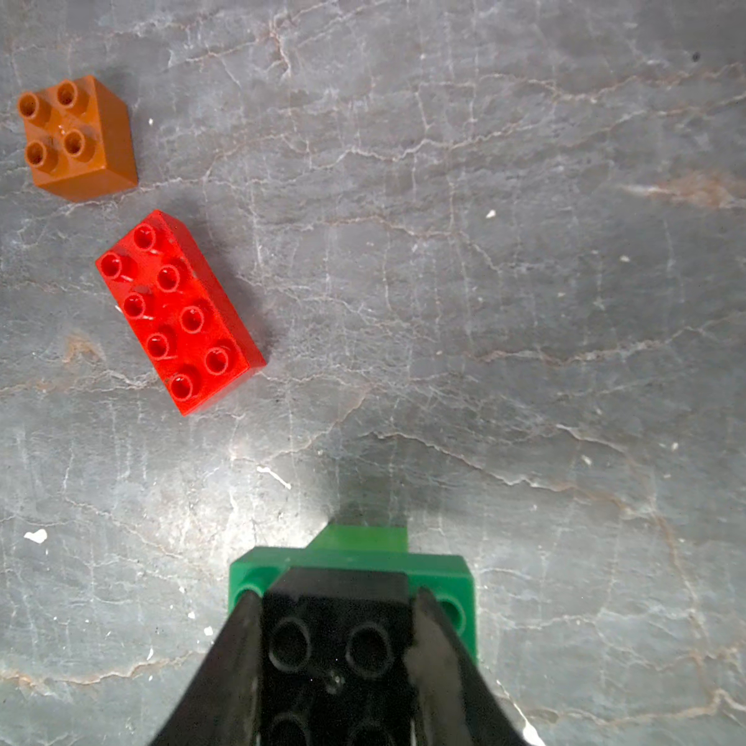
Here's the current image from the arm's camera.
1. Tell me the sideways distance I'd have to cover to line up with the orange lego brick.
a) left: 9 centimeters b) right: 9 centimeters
a)
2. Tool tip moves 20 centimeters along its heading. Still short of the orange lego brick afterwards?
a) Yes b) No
b)
